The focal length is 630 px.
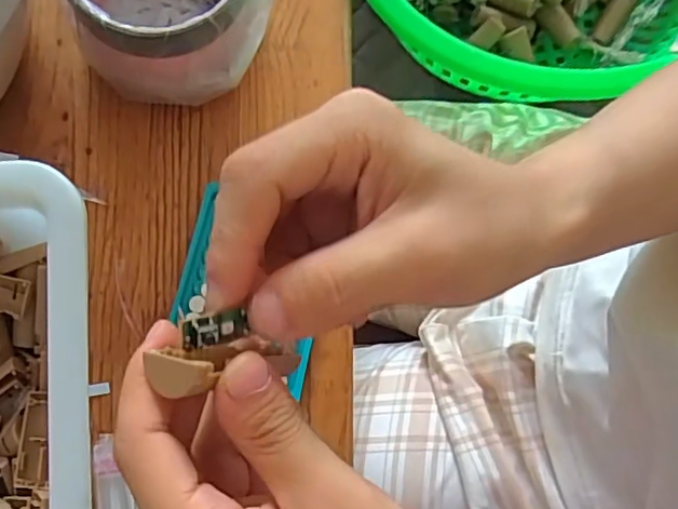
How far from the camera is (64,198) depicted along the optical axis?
288 mm

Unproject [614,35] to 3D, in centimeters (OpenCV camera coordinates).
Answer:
(21.0, -16.9, 57.3)

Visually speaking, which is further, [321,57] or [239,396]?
[321,57]

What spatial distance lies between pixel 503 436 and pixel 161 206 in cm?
27.2

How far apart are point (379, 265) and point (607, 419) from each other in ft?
0.93

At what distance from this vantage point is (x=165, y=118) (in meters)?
0.43

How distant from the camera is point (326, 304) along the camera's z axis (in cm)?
16.2

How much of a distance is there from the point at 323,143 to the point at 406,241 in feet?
0.11

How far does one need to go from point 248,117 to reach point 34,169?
7.44 inches

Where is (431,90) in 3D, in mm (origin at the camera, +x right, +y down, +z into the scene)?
(71, -133, 566)

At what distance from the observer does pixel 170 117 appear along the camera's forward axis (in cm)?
43.5

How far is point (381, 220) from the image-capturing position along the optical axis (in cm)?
17.4

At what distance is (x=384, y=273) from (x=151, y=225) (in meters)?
0.29

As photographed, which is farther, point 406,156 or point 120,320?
point 120,320

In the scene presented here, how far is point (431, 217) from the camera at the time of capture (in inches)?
6.80

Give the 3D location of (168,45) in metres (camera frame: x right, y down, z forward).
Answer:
(-0.101, -0.121, 0.369)

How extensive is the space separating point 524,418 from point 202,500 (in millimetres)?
319

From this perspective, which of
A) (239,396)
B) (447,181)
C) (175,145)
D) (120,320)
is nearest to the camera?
(239,396)

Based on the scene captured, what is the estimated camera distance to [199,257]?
409 mm

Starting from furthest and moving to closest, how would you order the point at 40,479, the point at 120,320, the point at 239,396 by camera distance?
1. the point at 120,320
2. the point at 40,479
3. the point at 239,396

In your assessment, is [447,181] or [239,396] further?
[447,181]

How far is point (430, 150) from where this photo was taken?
17.9 cm

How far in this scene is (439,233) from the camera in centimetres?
17.1
